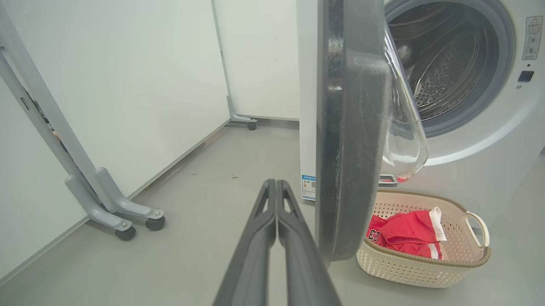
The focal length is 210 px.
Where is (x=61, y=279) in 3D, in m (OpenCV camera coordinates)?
(-0.553, 0.303, 0.501)

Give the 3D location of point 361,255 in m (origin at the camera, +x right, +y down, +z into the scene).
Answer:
(0.211, 0.227, 0.501)

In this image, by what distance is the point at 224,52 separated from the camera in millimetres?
1131

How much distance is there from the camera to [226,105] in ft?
4.17

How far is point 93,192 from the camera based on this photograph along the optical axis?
673 mm

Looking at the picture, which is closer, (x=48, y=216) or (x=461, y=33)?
(x=461, y=33)

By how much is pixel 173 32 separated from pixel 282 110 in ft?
2.08

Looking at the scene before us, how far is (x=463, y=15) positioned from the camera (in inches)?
15.66

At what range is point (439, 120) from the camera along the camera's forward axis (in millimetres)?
513

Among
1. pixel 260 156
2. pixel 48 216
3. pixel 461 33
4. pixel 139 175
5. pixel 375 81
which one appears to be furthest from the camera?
pixel 260 156

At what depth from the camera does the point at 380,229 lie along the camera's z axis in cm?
55.7

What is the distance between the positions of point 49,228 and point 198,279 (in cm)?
50.1

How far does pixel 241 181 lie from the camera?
2.815 ft

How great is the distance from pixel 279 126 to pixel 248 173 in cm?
48.7

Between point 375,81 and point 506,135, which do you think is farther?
point 506,135

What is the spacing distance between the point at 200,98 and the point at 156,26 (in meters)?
0.35

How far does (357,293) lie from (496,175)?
1.525 ft

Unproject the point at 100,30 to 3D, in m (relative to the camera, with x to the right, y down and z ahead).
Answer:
(-0.540, -0.408, 0.610)

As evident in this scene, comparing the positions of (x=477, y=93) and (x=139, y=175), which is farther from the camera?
(x=139, y=175)

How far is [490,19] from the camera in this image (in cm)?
37.7

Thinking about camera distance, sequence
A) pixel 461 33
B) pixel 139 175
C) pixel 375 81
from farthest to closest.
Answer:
1. pixel 139 175
2. pixel 461 33
3. pixel 375 81

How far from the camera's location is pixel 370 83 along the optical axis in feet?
0.36

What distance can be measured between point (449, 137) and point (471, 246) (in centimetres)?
26.3
